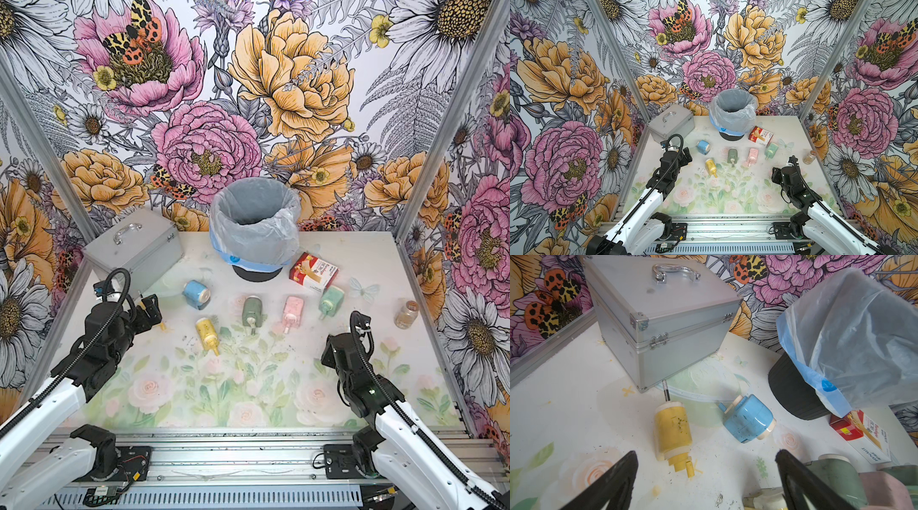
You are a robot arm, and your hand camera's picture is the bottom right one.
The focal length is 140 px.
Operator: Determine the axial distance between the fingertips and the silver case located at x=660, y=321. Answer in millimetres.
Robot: 145
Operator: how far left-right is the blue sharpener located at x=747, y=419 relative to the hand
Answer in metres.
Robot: 0.068 to the right
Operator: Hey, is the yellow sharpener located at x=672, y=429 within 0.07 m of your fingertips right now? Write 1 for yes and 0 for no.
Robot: 0
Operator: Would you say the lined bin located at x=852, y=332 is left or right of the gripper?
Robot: right
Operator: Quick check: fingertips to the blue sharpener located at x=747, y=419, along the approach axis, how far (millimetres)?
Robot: 135
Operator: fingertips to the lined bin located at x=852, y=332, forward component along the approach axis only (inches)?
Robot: 7.0
